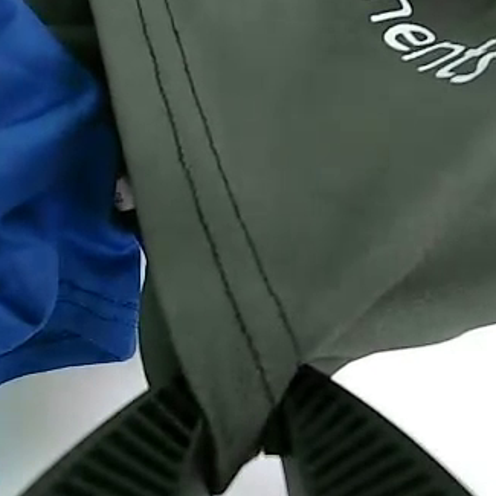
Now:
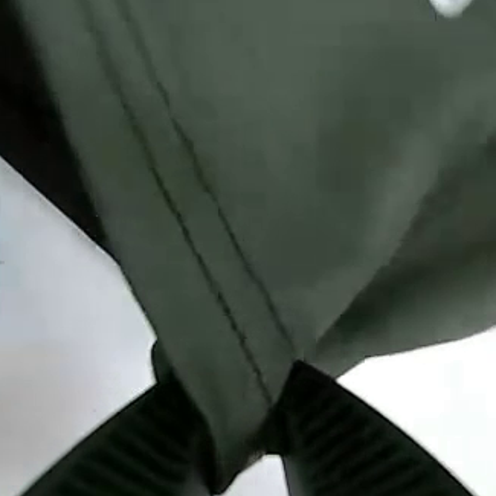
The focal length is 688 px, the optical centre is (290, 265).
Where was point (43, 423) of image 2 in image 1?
hidden
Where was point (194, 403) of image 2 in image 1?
on the gripper
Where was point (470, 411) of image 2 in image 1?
out of view
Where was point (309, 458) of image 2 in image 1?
on the gripper
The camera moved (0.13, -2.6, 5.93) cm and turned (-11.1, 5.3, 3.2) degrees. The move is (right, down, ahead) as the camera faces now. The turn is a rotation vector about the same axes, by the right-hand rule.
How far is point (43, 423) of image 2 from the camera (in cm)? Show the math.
In image 1: hidden, so can't triangulate
Estimated depth: about 20.9 cm
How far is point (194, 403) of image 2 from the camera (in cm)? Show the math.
In image 1: it moves with the camera, so can't triangulate
Estimated depth: about 11.4 cm
